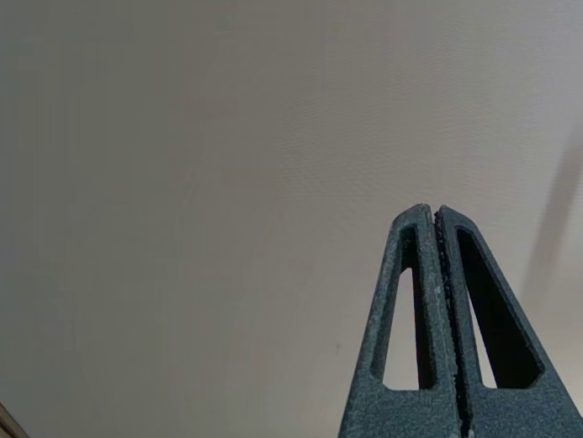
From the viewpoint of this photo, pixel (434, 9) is 43.4cm away.
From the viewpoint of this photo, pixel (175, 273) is 61.2cm away.
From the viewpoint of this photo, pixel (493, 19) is 43.6cm away.
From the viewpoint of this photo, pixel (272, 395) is 74.8cm away.
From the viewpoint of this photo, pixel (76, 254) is 60.0cm away.
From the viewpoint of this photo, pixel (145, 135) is 51.3cm away.
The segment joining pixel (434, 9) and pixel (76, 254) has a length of 42.3cm.
